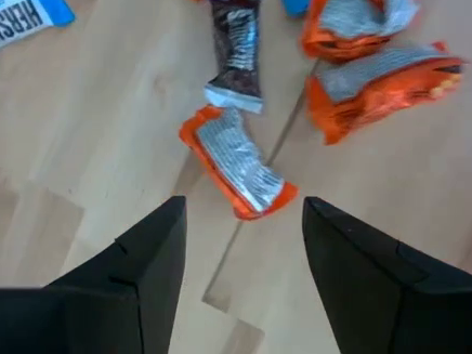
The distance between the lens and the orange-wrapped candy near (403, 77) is 169mm.
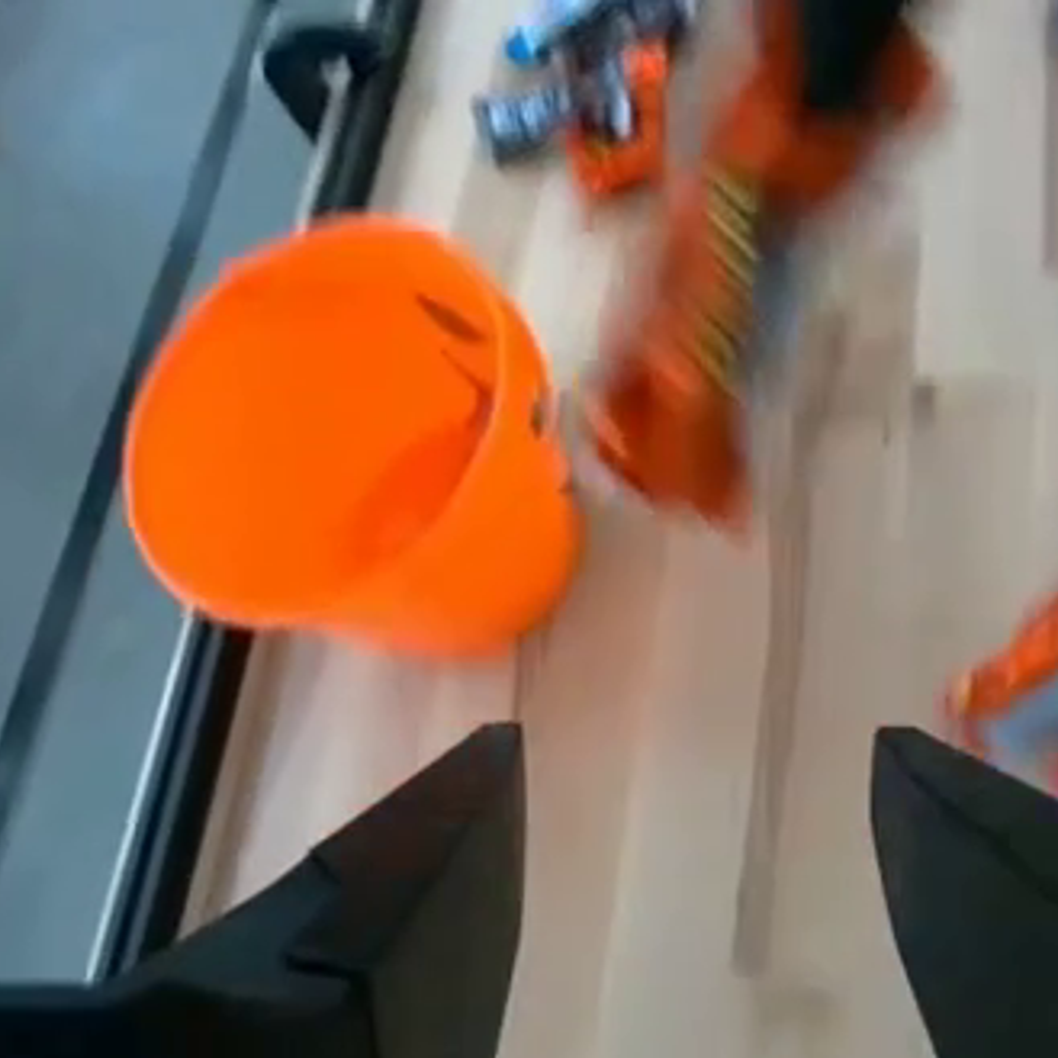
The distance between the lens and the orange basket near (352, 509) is 452mm.
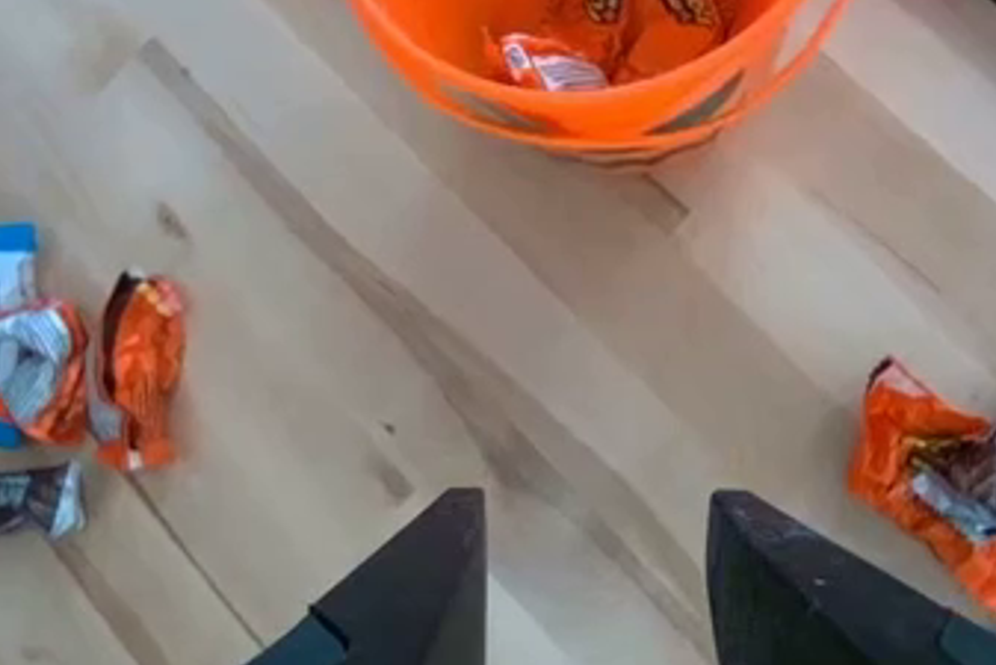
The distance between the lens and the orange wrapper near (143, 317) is 375mm.
